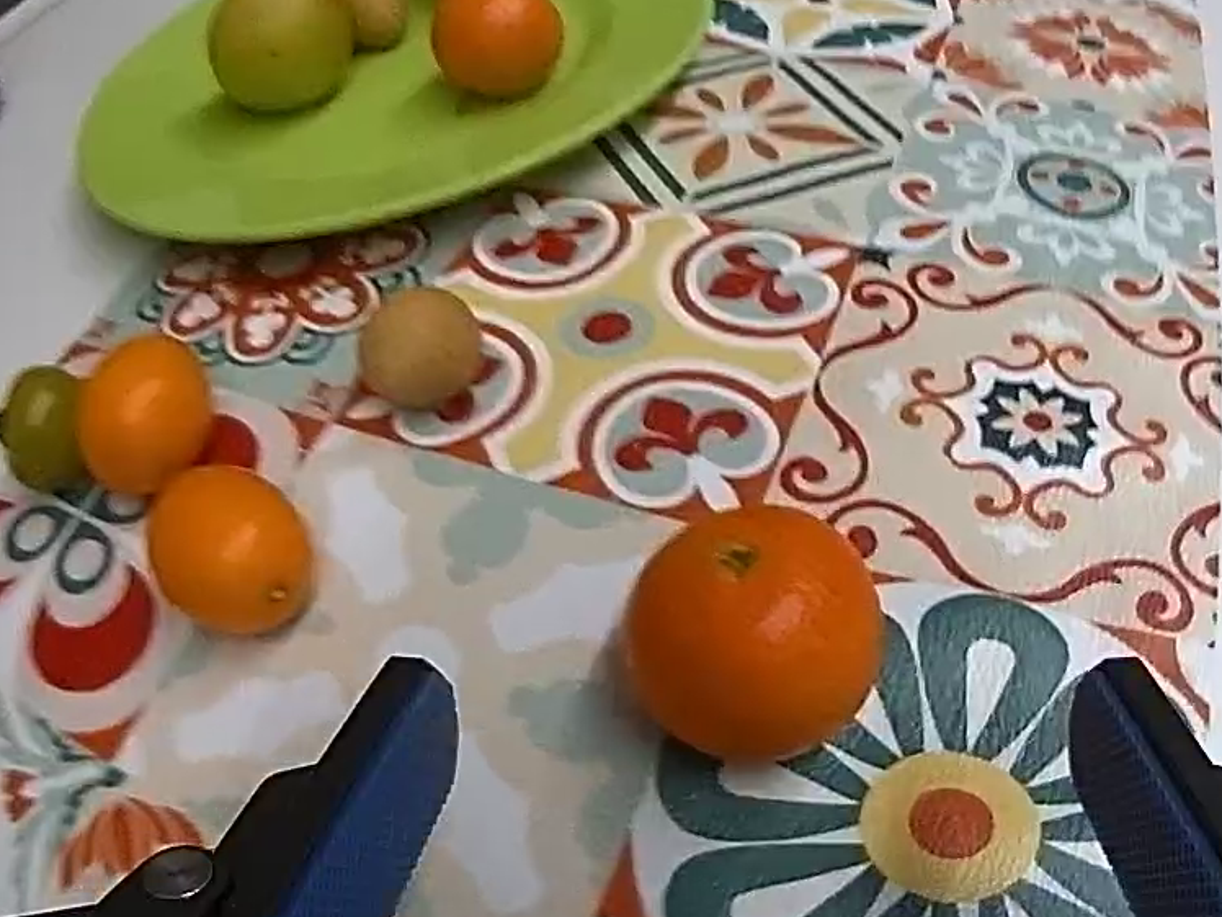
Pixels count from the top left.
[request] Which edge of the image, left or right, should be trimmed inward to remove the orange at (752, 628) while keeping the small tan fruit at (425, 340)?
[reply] right
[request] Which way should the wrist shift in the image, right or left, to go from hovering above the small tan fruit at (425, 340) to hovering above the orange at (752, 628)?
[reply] right
